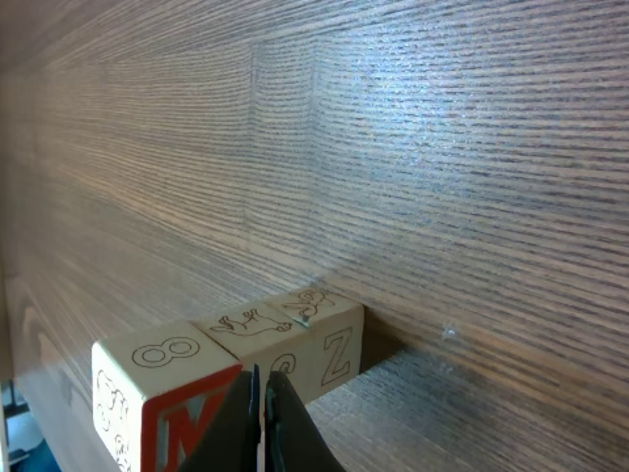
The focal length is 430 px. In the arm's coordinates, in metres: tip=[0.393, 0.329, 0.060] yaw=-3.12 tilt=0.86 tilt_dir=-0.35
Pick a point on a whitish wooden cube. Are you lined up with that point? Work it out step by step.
Whitish wooden cube: at (165, 373)
Going straight down, the gripper lands at: (419, 318)
Offset right in the image ≈ -0.024 m
Offset up in the image ≈ -0.001 m
Image right, in the arm's axes = (cos(yaw), sin(yaw)) = (cos(-3.12), sin(-3.12)) = (-1.000, -0.022)
Image up, in the arm's axes = (-sin(yaw), cos(yaw)) = (0.022, -1.000)
Move = offset right × image right + offset up × image up = -0.024 × (-1.000, -0.022) + (-0.001) × (0.022, -1.000) = (0.024, 0.002) m
Target = tip + move = (0.393, 0.329) + (0.024, 0.002) = (0.417, 0.331) m
Length of the move = √(0.024² + 0.002²) = 0.024 m
Lined up (within 0.02 m)? 0.024 ≥ 0.02, so no
